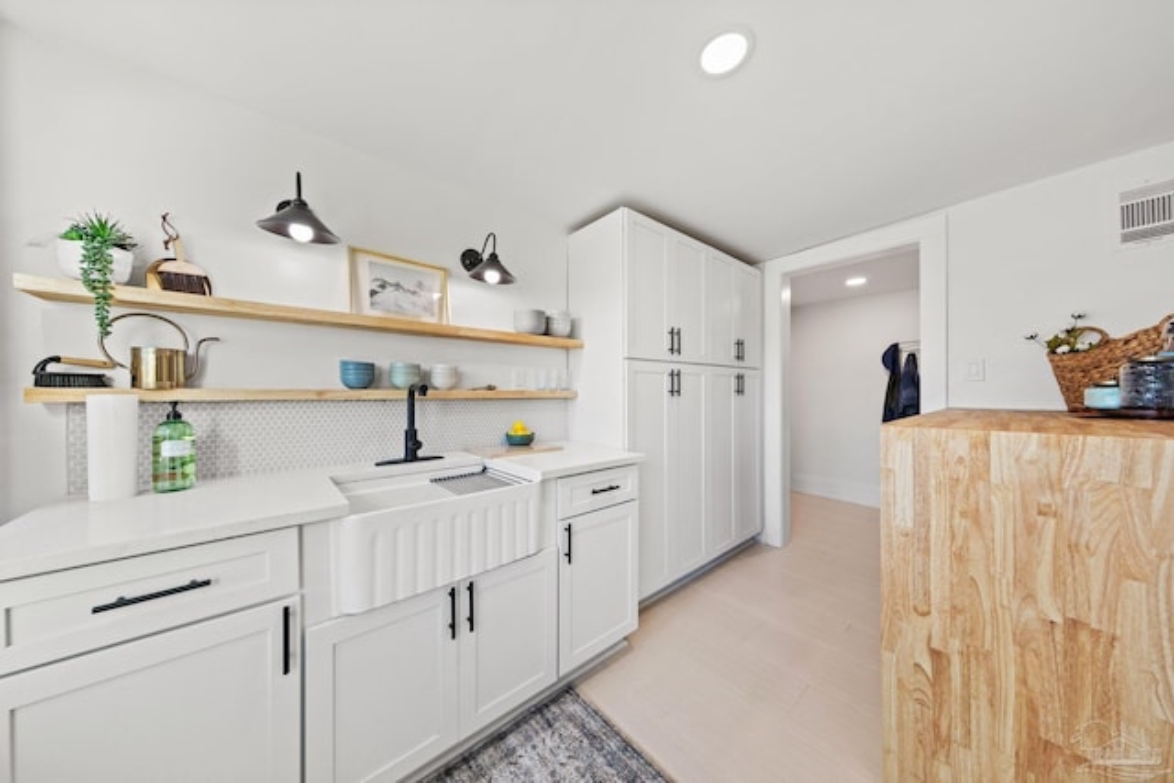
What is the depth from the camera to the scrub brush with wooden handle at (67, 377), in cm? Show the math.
Opposite edges: (32, 377), (111, 378)
Actual size across the view ≈ 23.7 cm
Size in the image = sqrt((111 - 32)^2 + (378 - 377)^2) = 79 px
Focal length ≈ 370 px
Distance = focal length * actual size / size in the image = 370 * 23.7 / 79 = 111.0 cm
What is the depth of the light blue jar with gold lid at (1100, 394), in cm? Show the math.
Opposite edges: (1083, 395), (1121, 395)
Actual size across the view ≈ 12.3 cm
Size in the image = 1121 - 1083 = 38 px
Distance = focal length * actual size / size in the image = 370 * 12.3 / 38 = 119.8 cm
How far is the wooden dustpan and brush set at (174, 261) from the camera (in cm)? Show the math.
Opposite edges: (168, 212), (168, 292)
Actual size across the view ≈ 27.6 cm
Size in the image = 292 - 212 = 80 px
Distance = focal length * actual size / size in the image = 370 * 27.6 / 80 = 127.7 cm
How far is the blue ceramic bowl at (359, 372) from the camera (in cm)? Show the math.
Opposite edges: (338, 374), (376, 374)
Actual size across the view ≈ 15.6 cm
Size in the image = 376 - 338 = 38 px
Distance = focal length * actual size / size in the image = 370 * 15.6 / 38 = 151.9 cm
